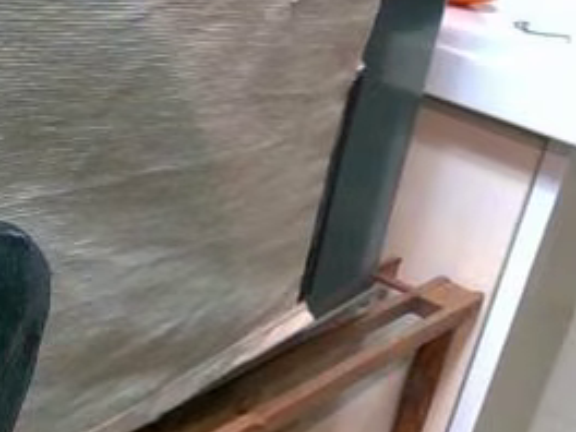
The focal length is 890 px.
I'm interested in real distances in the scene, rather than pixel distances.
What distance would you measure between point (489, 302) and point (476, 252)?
37 millimetres

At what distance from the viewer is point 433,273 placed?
2.151 feet

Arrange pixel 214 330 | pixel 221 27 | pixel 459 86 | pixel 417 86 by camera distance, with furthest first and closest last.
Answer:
pixel 459 86
pixel 417 86
pixel 214 330
pixel 221 27

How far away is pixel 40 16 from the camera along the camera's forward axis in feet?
0.81

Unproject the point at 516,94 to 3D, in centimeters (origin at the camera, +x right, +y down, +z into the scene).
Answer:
(14.9, -8.0, 58.0)

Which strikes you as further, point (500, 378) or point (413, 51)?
point (500, 378)

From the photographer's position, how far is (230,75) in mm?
325

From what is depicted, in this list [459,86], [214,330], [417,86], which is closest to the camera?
[214,330]

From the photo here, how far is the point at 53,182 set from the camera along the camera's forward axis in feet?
0.90

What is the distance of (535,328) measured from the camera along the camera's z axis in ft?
2.26

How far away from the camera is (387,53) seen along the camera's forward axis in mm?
430

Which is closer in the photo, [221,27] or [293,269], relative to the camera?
[221,27]

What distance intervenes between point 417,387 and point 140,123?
42.5 cm

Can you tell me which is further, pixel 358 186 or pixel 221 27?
pixel 358 186

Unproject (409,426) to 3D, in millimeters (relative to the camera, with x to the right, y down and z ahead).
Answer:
(91, 160, 676)

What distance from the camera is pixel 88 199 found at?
0.29m

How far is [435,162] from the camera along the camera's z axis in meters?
0.64

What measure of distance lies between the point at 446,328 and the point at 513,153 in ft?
0.42

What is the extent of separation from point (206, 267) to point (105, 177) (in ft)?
0.27

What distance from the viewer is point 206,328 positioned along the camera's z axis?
376mm

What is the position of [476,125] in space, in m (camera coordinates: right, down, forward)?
(0.130, -0.063, 0.613)

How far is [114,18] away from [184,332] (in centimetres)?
14.5

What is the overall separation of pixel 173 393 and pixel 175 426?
0.05 m
